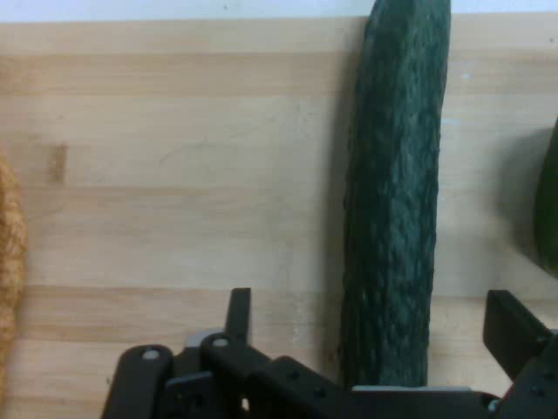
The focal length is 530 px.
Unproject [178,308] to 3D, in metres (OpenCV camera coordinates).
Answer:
(-0.048, 0.048, 0.252)

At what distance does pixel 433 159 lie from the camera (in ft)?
0.743

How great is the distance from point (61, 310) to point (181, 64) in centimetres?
13.9

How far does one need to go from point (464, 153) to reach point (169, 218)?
148 mm

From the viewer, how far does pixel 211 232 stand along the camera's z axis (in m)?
0.260

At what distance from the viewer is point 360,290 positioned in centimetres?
21.6

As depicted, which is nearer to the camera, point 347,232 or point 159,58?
point 347,232

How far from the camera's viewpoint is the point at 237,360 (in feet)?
0.397

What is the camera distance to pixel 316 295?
250 mm

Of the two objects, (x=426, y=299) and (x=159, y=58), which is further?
(x=159, y=58)

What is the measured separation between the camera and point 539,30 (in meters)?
0.270

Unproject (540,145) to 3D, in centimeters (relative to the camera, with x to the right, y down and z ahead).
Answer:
(12.6, -3.1, 25.7)

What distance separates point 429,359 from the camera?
0.239 meters

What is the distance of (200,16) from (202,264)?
13.5 cm

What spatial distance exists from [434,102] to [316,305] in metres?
0.106

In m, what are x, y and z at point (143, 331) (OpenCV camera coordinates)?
(-0.064, 0.058, 0.251)

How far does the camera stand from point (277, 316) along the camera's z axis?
0.815 feet

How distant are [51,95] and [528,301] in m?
0.259

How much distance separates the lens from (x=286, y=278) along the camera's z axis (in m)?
0.252

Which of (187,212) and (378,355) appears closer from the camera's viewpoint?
(378,355)

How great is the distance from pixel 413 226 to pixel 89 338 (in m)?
0.159
